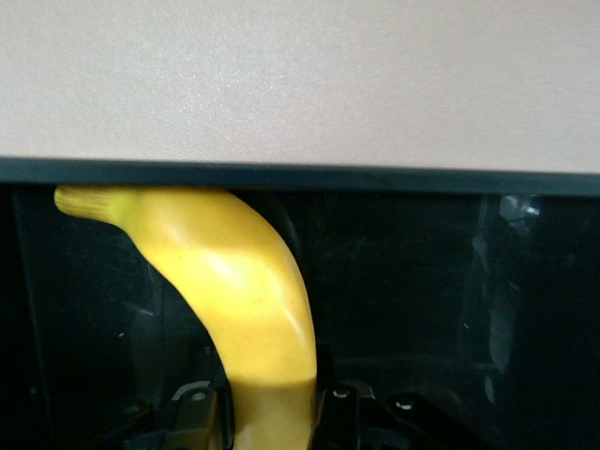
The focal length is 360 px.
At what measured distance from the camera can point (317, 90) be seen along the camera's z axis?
0.152m

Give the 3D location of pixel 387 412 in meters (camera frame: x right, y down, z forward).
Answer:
(0.025, 0.055, 0.108)

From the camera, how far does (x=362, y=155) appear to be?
6.26 inches

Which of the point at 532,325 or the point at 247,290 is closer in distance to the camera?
the point at 247,290

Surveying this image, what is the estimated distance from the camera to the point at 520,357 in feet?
0.599

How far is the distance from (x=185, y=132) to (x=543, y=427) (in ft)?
0.771

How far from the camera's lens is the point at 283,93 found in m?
0.151

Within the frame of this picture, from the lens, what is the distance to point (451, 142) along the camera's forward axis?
0.159m

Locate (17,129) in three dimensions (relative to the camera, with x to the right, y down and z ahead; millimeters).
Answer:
(-119, -41, 150)

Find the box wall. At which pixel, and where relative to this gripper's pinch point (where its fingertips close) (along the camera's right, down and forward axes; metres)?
[375,177], offset (0.038, -0.082, -0.026)

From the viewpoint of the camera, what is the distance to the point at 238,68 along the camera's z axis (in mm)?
148

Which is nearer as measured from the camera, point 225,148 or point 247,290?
point 247,290

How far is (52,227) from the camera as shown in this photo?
157mm

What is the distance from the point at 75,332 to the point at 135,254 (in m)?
0.050

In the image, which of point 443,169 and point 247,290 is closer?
point 247,290

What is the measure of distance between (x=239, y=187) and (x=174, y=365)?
0.101 metres

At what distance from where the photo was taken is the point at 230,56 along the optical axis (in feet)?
0.481

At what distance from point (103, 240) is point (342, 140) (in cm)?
11.3

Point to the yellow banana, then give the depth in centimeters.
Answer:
(253, 299), 12.0 centimeters
